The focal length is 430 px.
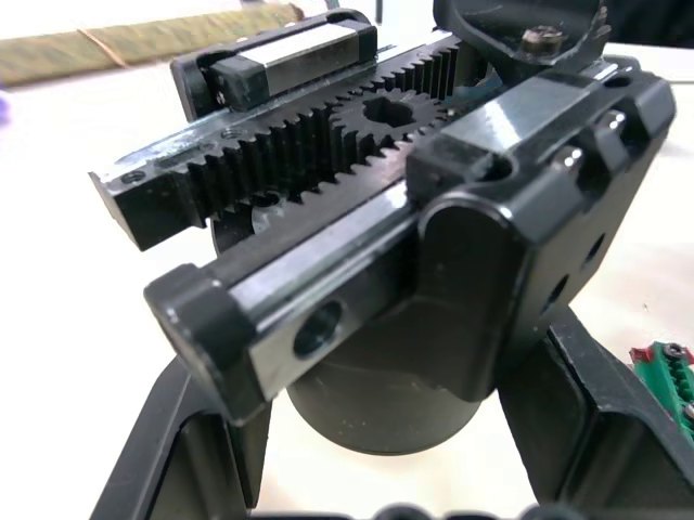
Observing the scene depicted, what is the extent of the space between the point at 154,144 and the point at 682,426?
140 mm

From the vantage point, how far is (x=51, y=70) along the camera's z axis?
0.424 m

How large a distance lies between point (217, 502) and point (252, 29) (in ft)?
1.974

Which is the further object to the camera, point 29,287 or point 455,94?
point 29,287

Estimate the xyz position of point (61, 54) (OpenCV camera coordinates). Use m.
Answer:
(-0.285, -0.205, 0.429)

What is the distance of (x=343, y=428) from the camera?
9.1 cm

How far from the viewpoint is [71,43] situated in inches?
17.07

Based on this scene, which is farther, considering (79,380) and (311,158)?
(79,380)

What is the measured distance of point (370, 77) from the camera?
0.067 m

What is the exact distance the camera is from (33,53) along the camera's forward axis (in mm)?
417

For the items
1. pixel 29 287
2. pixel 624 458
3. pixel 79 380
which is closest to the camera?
pixel 624 458

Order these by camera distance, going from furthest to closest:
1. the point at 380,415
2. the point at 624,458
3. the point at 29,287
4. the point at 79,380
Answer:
the point at 29,287 → the point at 79,380 → the point at 380,415 → the point at 624,458

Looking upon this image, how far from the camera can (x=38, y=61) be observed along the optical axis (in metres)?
0.419

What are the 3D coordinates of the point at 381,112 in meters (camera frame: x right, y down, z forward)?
(0.006, -0.023, 0.066)

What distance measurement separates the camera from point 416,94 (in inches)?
2.58

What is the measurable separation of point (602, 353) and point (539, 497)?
0.027 meters

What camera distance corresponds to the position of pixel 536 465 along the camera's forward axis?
69 millimetres

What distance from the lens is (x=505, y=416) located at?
7.5 centimetres

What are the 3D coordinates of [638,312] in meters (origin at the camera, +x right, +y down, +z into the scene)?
(0.113, 0.021, 0.163)

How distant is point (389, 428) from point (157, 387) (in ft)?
0.151
